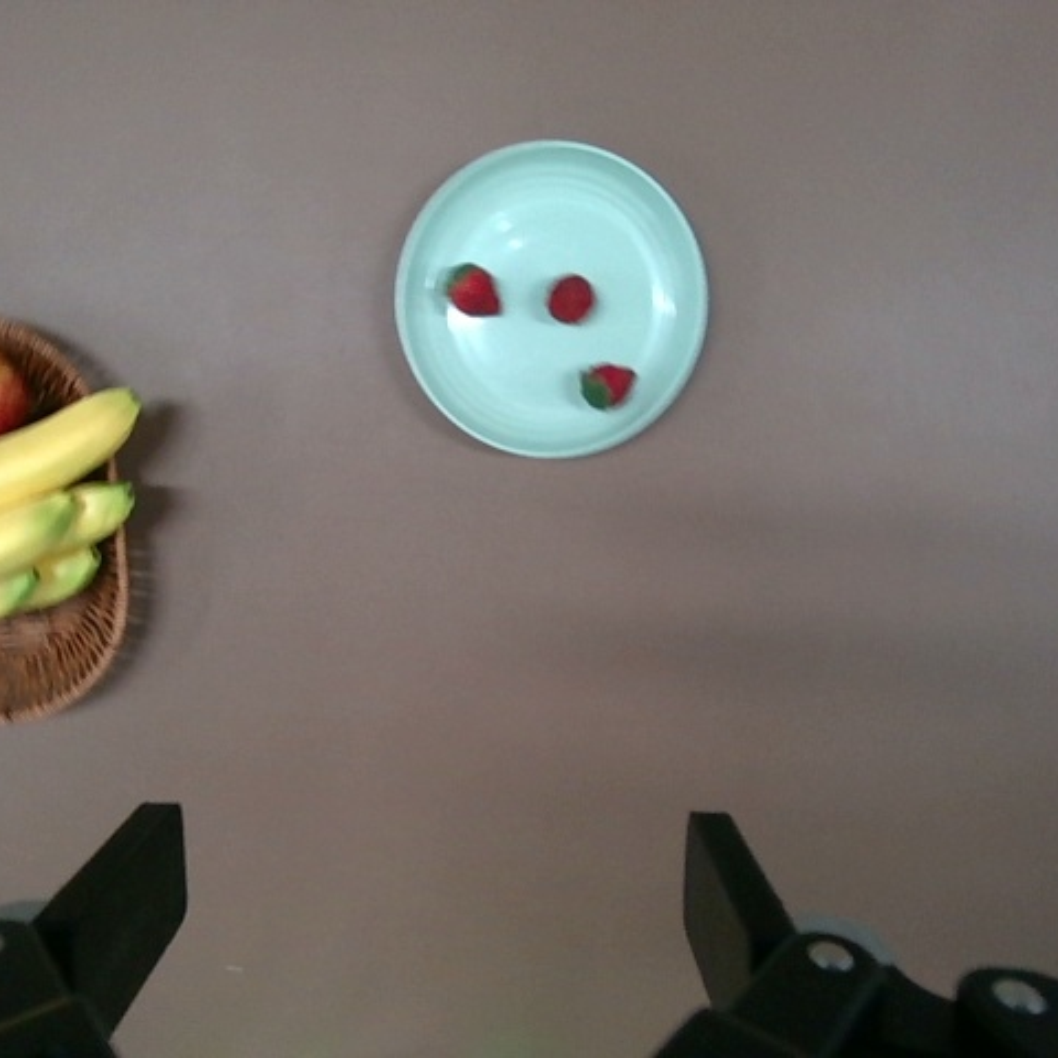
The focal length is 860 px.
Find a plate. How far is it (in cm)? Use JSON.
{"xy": [543, 210], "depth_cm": 55.9}
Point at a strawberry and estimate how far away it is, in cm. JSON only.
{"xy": [470, 287], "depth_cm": 54.3}
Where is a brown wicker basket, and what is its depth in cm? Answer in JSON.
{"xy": [25, 666], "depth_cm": 61.1}
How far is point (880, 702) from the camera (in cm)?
62.1
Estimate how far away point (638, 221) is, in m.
0.56
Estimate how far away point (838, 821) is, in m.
0.64
